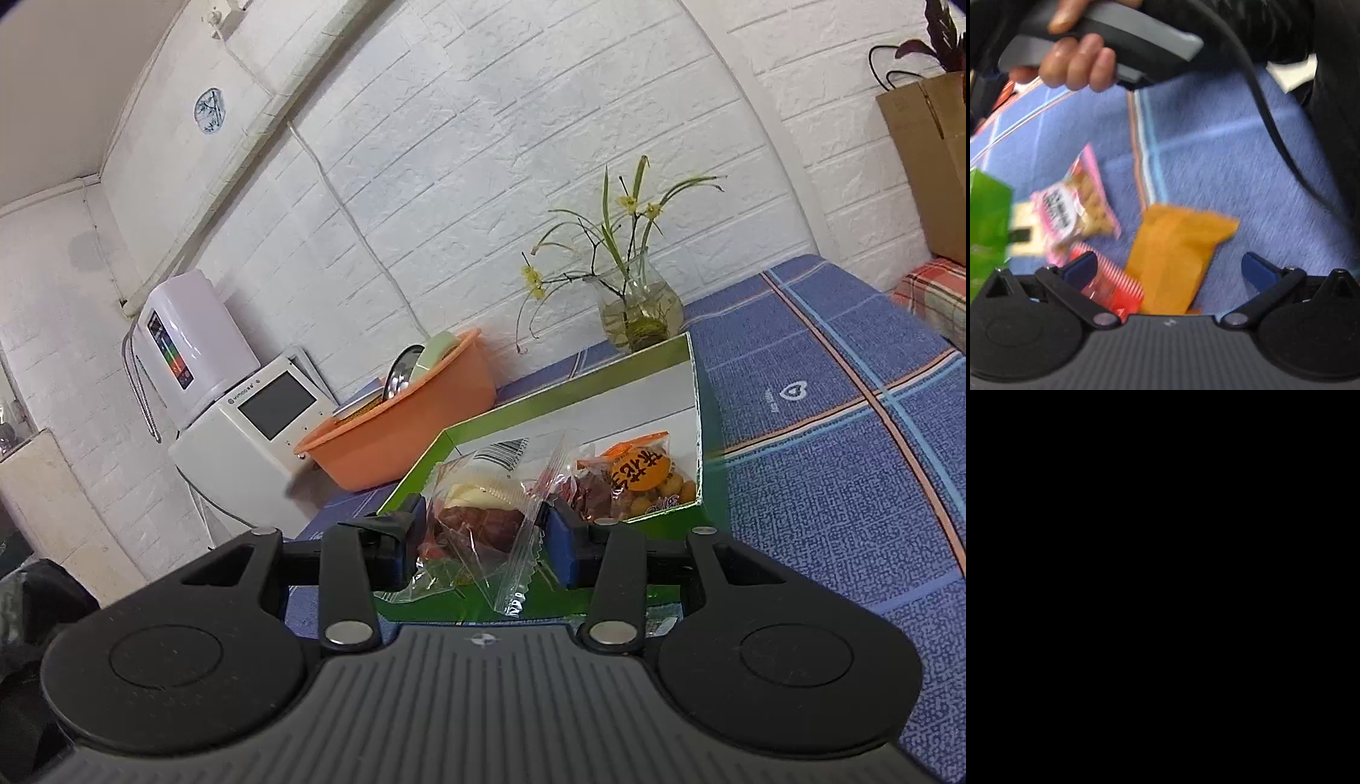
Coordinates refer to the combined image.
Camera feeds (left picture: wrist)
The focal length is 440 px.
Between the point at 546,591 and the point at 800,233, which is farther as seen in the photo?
the point at 800,233

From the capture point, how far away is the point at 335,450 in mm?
629

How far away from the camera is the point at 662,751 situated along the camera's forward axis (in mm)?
34

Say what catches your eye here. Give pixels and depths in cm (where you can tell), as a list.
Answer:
- nut pack [633, 482]: 25.3 cm
- clear pack [483, 512]

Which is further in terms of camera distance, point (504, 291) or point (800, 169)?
point (504, 291)

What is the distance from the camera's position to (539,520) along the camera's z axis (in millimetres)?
124

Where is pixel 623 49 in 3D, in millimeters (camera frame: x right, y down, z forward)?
(192, -475, 470)

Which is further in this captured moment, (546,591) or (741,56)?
(741,56)

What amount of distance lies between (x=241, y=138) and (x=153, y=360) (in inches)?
20.61

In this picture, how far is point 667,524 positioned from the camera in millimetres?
183

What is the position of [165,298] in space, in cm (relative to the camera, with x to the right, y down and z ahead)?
(-64.2, -18.7, 72.5)

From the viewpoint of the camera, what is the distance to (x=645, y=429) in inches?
14.94

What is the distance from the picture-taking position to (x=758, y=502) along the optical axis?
0.231m

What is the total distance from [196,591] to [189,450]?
1.041m

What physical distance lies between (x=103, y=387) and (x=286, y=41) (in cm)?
96.3

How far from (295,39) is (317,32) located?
60mm

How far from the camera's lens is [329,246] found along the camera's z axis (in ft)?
2.572

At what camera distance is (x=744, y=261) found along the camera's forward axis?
55.2 centimetres
